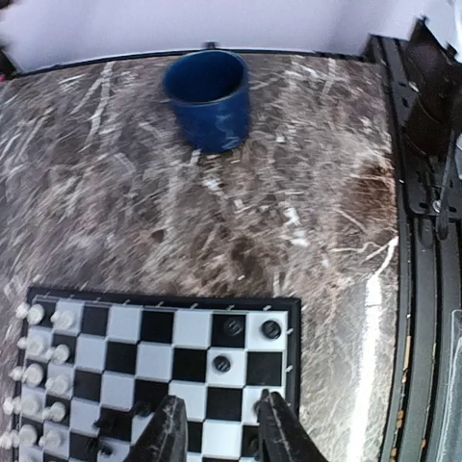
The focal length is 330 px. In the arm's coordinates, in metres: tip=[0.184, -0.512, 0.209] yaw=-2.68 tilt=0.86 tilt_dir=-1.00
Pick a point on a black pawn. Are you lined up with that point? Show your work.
Black pawn: at (221, 363)
Where the gripper would land if lowered straight down: (249, 387)
Gap right in the image ~ -0.023 m
Gap up in the image ~ 0.021 m
Image right, in the arm's axes = (cos(yaw), sin(yaw)) = (cos(-2.68), sin(-2.68)) = (-0.895, -0.445)
Image up, in the arm's axes = (-sin(yaw), cos(yaw)) = (0.445, -0.895)
Move = gap right * image right + gap up * image up = -0.023 * (-0.895, -0.445) + 0.021 * (0.445, -0.895) = (0.030, -0.009) m
New position = tip + move = (0.184, -0.512) + (0.030, -0.009) = (0.214, -0.521) m
Length of the move = sqrt(0.030**2 + (-0.009)**2) = 0.031 m
Lined up (within 0.02 m)? 0.031 >= 0.02, so no
